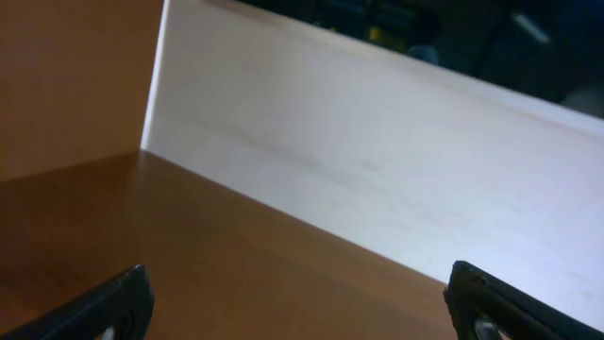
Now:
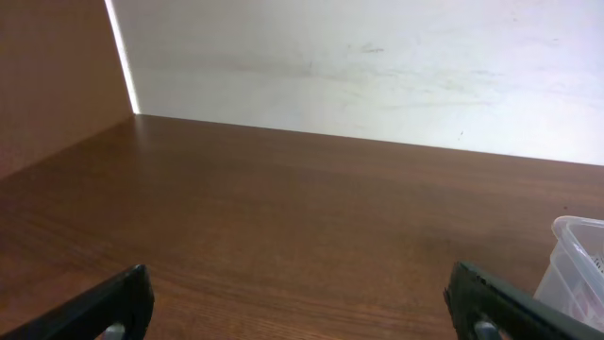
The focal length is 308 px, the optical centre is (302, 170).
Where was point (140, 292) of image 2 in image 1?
on the gripper
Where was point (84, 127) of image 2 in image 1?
[91, 150]
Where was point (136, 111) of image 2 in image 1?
[142, 147]
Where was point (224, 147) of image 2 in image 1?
[215, 211]
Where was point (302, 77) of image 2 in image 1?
[306, 169]
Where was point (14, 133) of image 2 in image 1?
[27, 143]
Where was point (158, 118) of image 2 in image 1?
[159, 159]
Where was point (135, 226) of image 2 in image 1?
[112, 274]
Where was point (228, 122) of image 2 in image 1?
[226, 184]
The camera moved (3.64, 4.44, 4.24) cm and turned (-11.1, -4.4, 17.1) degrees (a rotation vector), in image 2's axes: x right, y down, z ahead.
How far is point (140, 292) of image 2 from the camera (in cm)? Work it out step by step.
Match in image 1: it moves with the camera, so can't triangulate
Estimated depth ≈ 8.9 cm
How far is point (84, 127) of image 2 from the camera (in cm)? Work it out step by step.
Match in image 1: (91, 150)
Lens distortion: small
Corrected for the turn = (91, 150) rotated by (11.1, 4.4, -17.1) degrees = (116, 150)
Parallax in x = 116 − 84 = 32 px
Pixels from centre = 116 − 302 = -186 px
Depth = (focal length × move right − pixels from centre × move ahead) ÷ parallax = (308 × 3.64 − (-186) × 4.24) ÷ 32 = (1121.12 − (-788.64)) ÷ 32 = 1909.76 ÷ 32 = 59.7 cm
